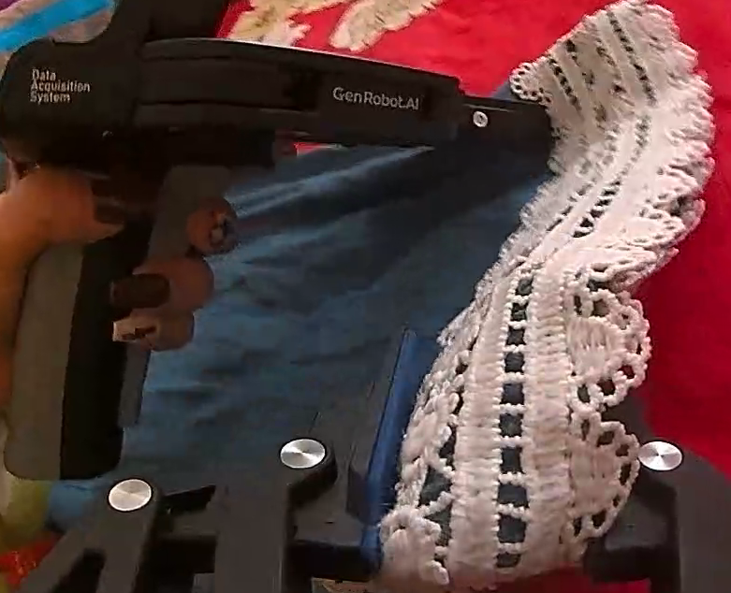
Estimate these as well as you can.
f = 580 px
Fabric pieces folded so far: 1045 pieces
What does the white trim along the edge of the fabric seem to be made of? It seems to be made of lace or crocheted thread.
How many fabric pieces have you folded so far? I have folded 1045 pieces so far.
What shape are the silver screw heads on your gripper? Round, flat discs.
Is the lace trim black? No, the lace trim is white.
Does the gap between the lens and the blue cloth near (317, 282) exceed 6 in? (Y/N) Y
